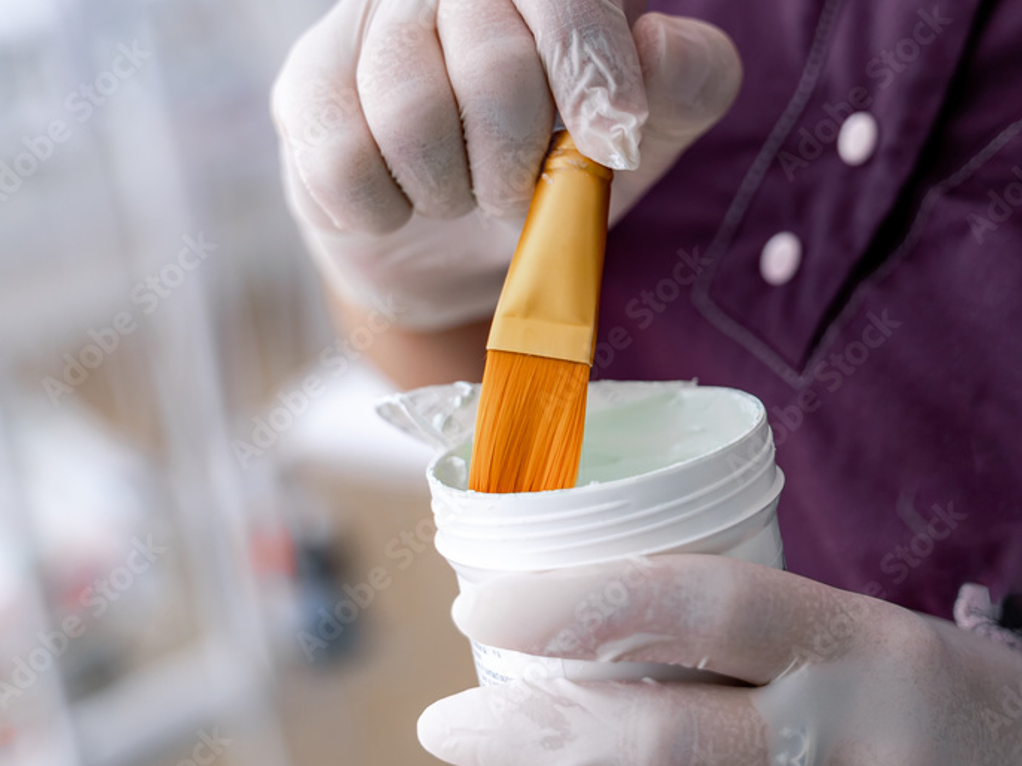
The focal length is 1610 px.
Judging from the image, the metal ferrule of brush is about 44 mm long.
